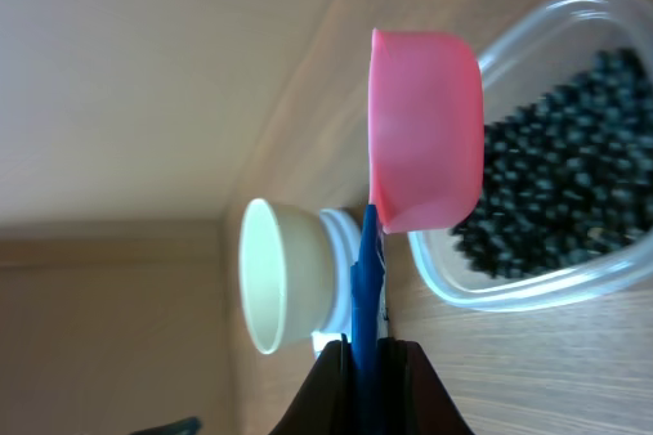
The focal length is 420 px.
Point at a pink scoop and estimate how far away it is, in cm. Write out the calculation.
Position in the image: (425, 75)
Endpoints: (426, 32), (426, 229)
Size in the image = 229 − 32 = 197 px
Real size ≈ 6.1 cm
Depth = focal length × real size / size in the image = 420 × 6.1 / 197 = 13.0 cm
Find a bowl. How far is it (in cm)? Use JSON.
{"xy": [589, 22], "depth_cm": 16.6}
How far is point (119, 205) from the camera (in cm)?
98.8
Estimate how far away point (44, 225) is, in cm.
100.7
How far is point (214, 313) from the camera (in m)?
1.121
